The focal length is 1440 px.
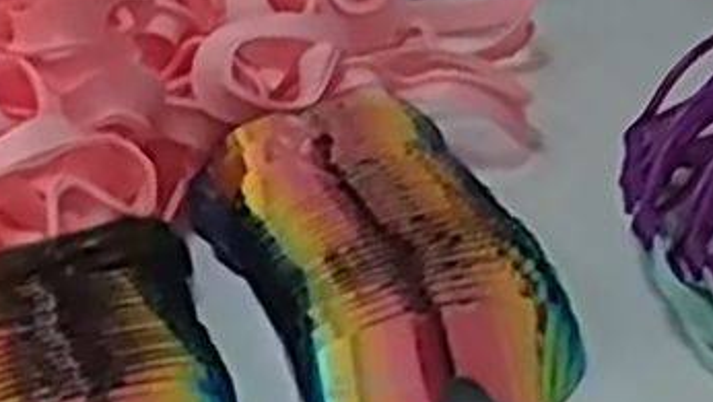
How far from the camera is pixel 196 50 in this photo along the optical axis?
77.8 centimetres

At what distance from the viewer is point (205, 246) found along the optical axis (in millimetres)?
728

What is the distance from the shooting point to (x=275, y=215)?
727 mm

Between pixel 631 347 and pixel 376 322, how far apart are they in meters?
0.114

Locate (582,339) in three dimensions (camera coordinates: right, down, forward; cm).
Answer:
(9.9, 6.1, 64.4)

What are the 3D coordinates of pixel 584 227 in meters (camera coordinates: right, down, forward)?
(0.107, 0.013, 0.689)

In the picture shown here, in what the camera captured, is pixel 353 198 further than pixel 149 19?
No

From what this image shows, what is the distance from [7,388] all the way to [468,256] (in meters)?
0.210

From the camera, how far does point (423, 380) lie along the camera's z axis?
62.7 centimetres

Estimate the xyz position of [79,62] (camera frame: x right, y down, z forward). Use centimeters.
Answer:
(-13.7, -6.9, 70.8)

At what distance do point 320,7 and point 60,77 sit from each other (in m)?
0.174

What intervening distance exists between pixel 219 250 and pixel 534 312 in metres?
0.173

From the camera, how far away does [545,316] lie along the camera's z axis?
0.643 metres

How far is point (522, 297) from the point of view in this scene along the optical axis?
0.643 metres

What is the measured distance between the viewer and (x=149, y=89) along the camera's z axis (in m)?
0.733

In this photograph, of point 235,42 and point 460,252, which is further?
point 235,42

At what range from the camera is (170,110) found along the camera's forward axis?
2.471 feet

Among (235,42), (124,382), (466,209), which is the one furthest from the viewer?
(235,42)

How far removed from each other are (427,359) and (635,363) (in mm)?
91

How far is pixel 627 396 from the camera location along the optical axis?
0.631 m

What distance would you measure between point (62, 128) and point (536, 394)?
25.3 cm

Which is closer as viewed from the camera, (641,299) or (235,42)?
(641,299)

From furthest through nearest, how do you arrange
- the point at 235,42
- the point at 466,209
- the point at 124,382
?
the point at 235,42
the point at 466,209
the point at 124,382
